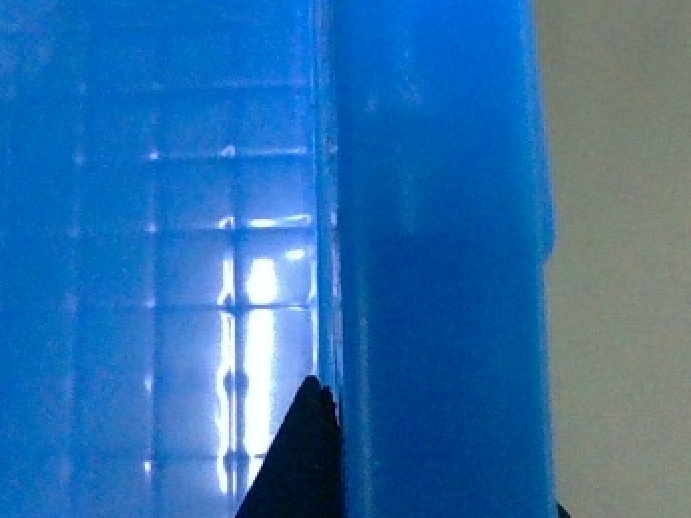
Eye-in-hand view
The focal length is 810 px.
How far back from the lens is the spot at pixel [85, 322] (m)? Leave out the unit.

0.214

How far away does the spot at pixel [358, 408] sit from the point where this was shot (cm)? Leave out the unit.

6.5

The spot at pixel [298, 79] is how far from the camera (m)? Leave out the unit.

0.235

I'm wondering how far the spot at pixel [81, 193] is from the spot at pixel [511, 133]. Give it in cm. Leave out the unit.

18.1

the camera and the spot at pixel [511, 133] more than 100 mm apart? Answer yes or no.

no

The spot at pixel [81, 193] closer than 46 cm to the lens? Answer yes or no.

yes

